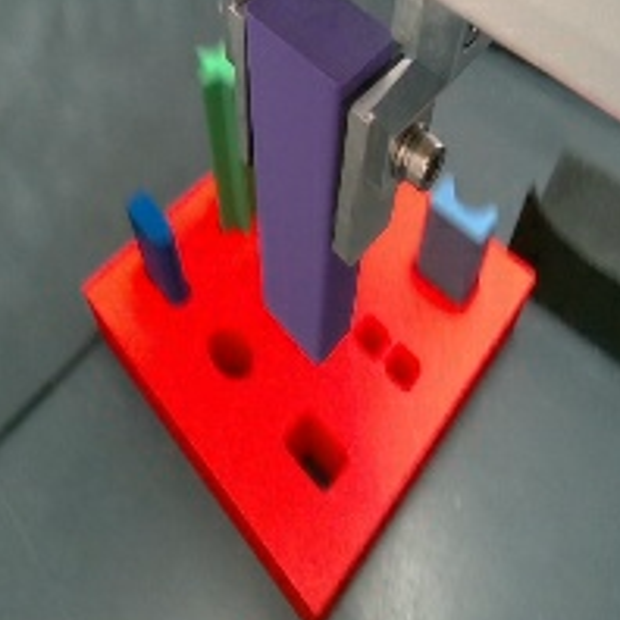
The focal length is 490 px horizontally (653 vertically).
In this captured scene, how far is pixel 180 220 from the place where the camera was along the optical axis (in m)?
0.374

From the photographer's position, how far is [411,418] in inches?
11.97

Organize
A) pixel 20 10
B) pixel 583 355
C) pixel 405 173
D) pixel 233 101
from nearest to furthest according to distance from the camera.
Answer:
pixel 405 173, pixel 233 101, pixel 20 10, pixel 583 355

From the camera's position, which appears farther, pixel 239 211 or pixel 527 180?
pixel 527 180

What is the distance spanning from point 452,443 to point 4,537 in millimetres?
306

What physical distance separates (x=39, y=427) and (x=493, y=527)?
1.049ft

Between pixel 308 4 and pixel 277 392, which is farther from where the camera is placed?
pixel 277 392

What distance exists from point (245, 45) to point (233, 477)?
20.0cm

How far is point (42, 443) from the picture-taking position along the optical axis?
344mm

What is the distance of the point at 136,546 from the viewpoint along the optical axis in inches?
12.39

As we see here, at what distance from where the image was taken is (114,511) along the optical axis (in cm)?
32.4

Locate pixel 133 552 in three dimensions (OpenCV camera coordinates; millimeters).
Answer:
(-114, 117, 313)

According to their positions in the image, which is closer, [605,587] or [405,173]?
[405,173]

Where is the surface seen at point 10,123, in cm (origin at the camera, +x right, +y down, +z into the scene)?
(-21.7, -10.1, 33.6)

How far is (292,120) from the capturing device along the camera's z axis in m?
0.133

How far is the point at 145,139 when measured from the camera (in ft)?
1.297

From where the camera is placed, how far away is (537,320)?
0.398 meters

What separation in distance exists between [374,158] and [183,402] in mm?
220

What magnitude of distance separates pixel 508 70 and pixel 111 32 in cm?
41.7

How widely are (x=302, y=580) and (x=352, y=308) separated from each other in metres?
0.127

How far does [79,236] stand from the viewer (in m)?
0.369

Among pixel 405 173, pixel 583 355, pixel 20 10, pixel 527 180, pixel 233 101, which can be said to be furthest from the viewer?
pixel 527 180

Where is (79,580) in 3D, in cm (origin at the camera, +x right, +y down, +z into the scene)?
(-14.6, 12.9, 30.5)
